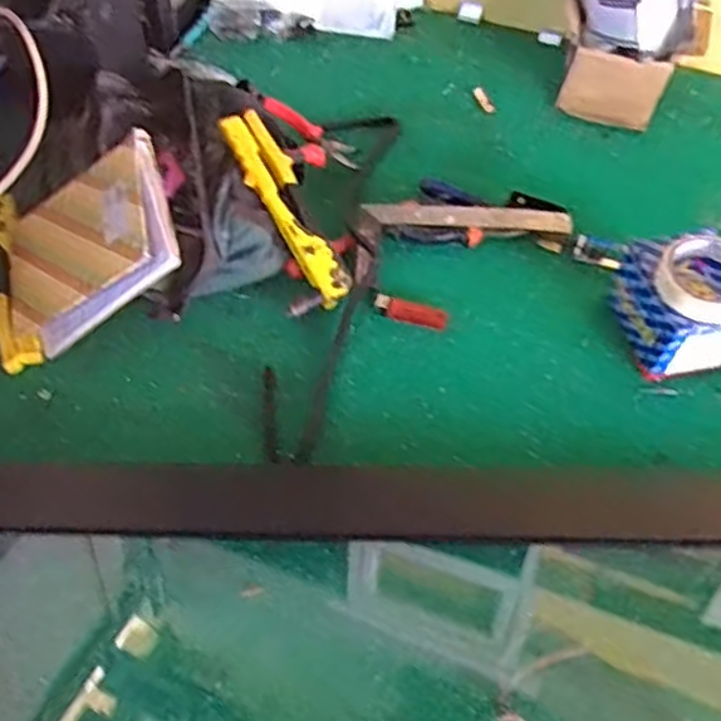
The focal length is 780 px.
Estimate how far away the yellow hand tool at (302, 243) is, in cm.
87.4
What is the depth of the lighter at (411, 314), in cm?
86.3
